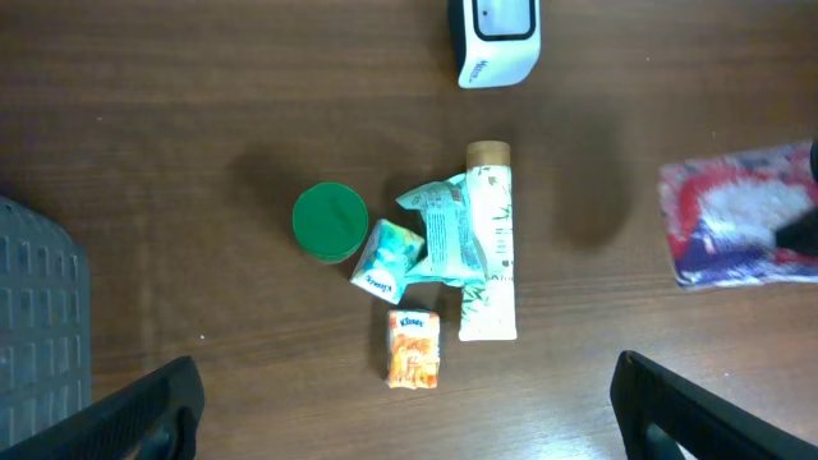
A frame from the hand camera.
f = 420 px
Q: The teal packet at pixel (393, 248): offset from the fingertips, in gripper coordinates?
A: left 0.7 in, down 5.0 in, forward 11.7 in
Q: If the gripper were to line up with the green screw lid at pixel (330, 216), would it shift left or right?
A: left
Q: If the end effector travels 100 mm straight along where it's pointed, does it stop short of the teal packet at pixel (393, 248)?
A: yes
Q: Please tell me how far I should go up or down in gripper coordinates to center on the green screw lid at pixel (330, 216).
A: down 3.0 in
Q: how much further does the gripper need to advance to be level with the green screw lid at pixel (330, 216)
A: 10.2 in
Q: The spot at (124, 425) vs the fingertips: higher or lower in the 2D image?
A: lower
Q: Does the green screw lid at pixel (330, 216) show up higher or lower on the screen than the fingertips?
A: higher
